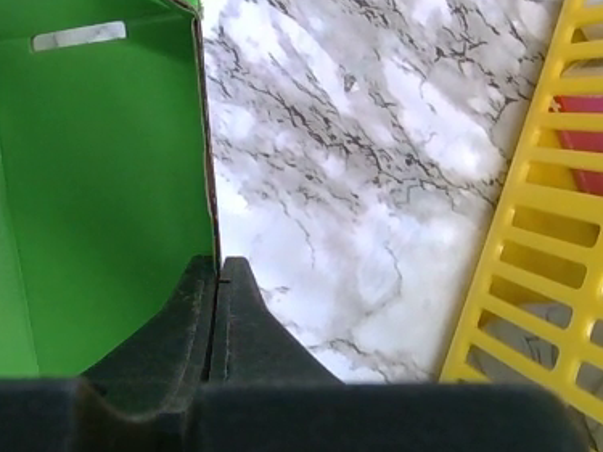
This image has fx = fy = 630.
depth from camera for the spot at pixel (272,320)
10.4 cm
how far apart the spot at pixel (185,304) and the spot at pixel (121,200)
5.9 cm
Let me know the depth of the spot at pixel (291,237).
23.5 cm
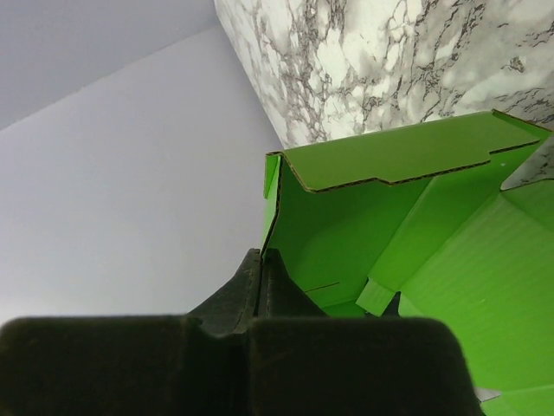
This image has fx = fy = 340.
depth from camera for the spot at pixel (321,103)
36.9 cm
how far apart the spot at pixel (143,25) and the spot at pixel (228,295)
73.7 cm
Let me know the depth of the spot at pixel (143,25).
66.5 cm
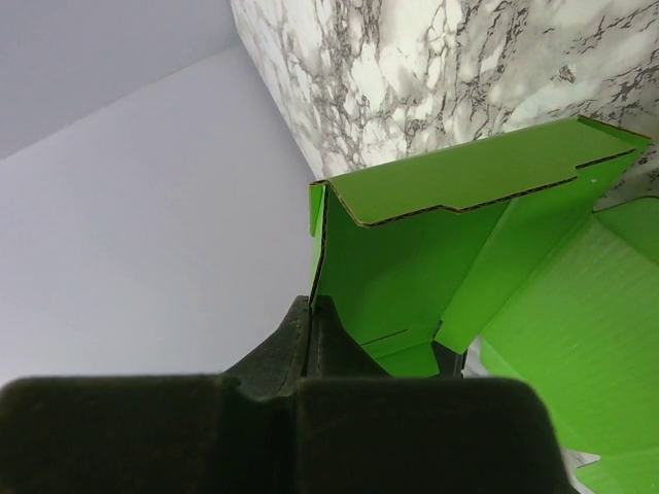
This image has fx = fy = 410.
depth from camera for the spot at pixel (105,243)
73.8 cm
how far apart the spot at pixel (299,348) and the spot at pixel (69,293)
78.9 cm
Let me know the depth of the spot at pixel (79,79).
65.5 cm
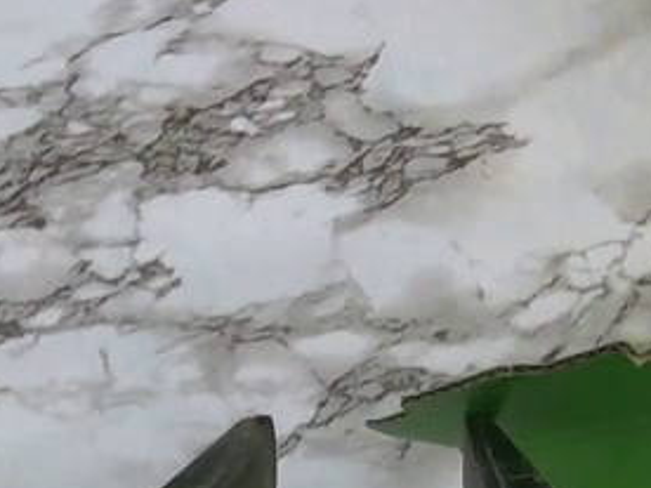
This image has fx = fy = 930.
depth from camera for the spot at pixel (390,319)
27.1 cm
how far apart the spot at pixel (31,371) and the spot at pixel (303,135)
10.9 cm
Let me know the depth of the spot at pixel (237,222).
28.0 cm
